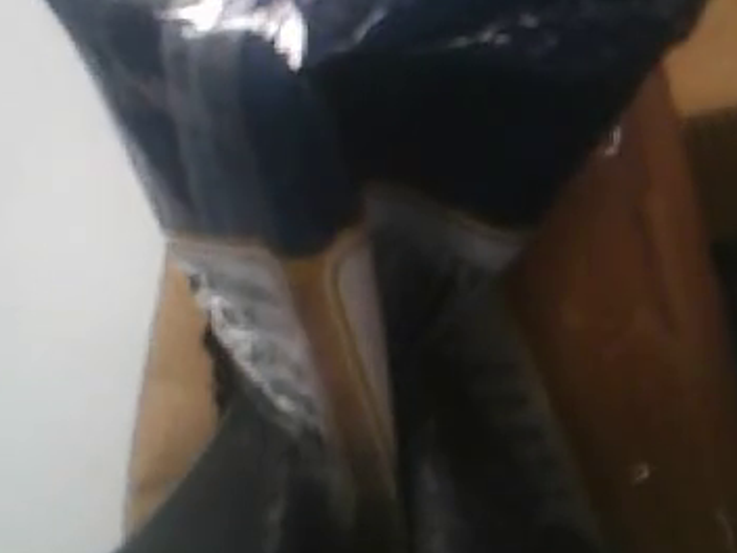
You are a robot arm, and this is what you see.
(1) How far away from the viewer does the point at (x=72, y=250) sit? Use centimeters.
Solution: 32.2 cm
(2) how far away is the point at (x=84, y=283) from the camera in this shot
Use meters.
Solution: 0.319 m
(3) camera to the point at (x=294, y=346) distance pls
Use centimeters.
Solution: 9.6 cm
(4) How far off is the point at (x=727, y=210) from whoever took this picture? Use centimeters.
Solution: 13.4 cm
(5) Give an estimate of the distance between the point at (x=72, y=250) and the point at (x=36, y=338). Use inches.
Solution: 1.1 in
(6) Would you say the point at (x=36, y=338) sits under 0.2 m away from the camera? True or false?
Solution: False
